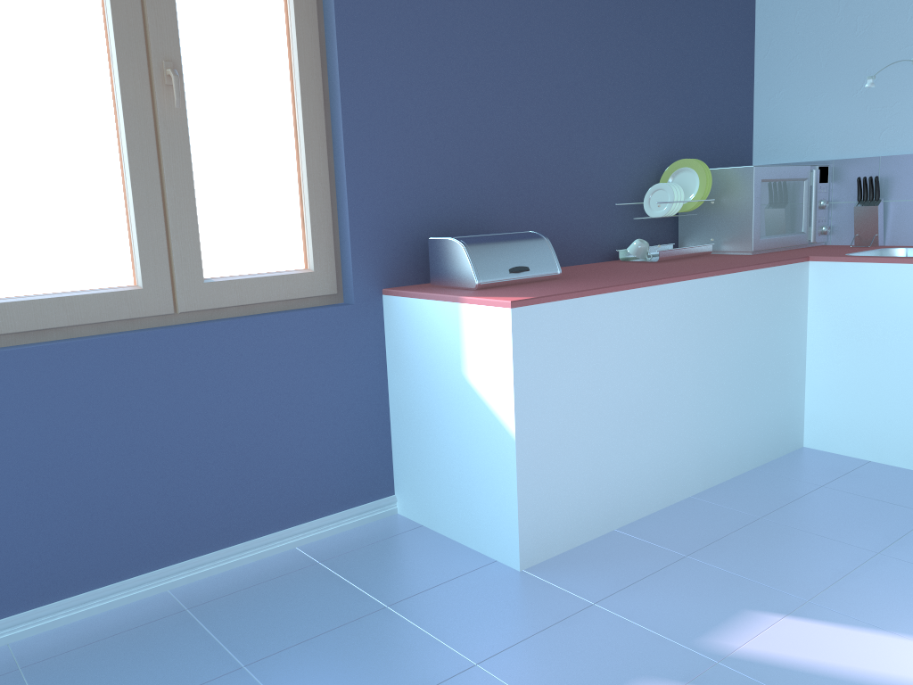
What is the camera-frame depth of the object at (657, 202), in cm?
311.4
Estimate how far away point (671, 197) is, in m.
3.11
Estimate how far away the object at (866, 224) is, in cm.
332.2
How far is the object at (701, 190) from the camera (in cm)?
322.7
